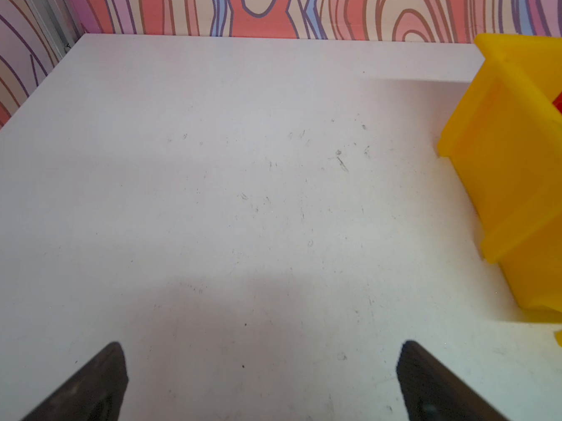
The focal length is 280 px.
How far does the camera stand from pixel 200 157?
234 mm

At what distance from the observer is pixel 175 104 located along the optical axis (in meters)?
0.272

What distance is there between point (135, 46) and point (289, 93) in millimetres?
209

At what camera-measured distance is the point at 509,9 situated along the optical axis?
0.378 m

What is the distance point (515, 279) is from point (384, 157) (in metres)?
0.116

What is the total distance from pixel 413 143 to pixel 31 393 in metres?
0.305

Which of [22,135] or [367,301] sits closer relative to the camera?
[367,301]

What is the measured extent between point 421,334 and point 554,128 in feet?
0.389

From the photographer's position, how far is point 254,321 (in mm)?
164

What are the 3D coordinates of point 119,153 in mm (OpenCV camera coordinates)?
(-140, -46, 231)

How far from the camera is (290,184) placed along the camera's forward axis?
221mm

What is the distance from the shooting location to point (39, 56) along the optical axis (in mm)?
338

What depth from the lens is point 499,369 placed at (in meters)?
0.159

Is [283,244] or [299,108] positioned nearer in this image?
[283,244]

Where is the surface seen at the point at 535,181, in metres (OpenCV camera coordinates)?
(0.135, -0.015, 0.160)

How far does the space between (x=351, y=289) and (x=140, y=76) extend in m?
0.296

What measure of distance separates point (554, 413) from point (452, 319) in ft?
0.175

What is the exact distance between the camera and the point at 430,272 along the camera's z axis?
18.7 cm

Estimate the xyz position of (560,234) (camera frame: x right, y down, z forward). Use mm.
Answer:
(133, 11, 144)

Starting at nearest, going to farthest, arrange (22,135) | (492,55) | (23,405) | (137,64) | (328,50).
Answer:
(23,405) < (492,55) < (22,135) < (137,64) < (328,50)

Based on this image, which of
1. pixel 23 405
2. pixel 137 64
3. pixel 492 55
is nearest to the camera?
pixel 23 405

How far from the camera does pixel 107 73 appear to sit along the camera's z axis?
0.296m

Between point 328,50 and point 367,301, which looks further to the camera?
point 328,50
